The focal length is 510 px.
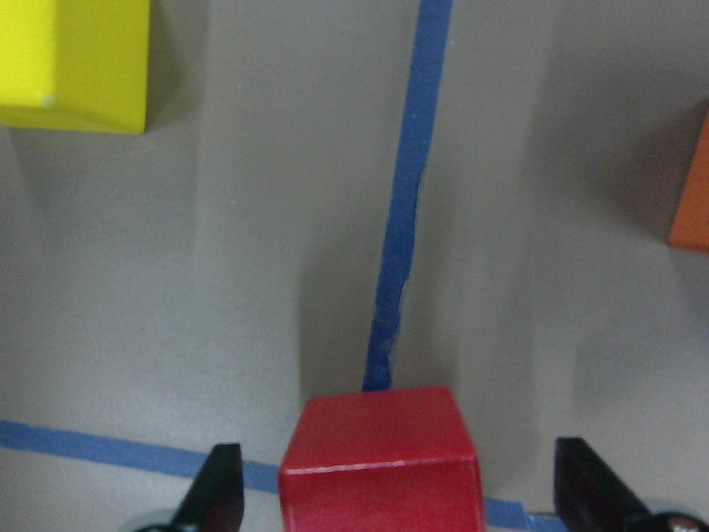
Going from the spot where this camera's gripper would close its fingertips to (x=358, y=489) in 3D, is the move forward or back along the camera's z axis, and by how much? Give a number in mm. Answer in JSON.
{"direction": "back", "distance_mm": 35}

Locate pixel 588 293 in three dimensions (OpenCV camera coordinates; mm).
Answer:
(73, 10, 163)

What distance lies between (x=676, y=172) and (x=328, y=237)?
0.362 feet

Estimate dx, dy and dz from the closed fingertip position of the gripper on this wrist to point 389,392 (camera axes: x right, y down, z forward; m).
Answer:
(-0.002, -0.017, 0.009)

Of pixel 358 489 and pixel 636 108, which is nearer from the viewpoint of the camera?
pixel 358 489

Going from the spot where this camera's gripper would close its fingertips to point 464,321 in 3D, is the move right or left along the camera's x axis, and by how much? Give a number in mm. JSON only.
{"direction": "right", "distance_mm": 23}

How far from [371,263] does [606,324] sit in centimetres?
7.8

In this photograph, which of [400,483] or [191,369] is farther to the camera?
[191,369]

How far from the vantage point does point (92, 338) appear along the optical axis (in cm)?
17.5

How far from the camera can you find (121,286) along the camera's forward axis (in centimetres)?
17.2

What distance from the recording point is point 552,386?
16.7cm

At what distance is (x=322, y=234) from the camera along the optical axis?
0.167 meters

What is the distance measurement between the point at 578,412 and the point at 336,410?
3.13 inches

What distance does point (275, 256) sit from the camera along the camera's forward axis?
0.168 meters

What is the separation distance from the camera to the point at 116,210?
0.170 meters

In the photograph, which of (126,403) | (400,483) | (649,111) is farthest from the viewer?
(126,403)

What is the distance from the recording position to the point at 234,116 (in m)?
0.164

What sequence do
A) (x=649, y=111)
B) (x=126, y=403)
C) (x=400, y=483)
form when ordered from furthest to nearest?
1. (x=126, y=403)
2. (x=649, y=111)
3. (x=400, y=483)

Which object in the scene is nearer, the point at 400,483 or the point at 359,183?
the point at 400,483

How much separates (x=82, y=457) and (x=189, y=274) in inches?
3.04

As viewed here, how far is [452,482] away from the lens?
0.123m

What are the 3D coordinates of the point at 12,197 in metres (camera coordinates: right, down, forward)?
(-0.117, -0.022, 0.171)

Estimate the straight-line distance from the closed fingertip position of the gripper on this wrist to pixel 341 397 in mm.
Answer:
25

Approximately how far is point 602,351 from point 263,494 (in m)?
0.123

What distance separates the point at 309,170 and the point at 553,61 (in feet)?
0.270

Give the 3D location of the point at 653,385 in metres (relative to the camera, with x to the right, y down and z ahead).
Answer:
(0.094, 0.040, 0.165)

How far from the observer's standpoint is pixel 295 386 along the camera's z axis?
0.172 m
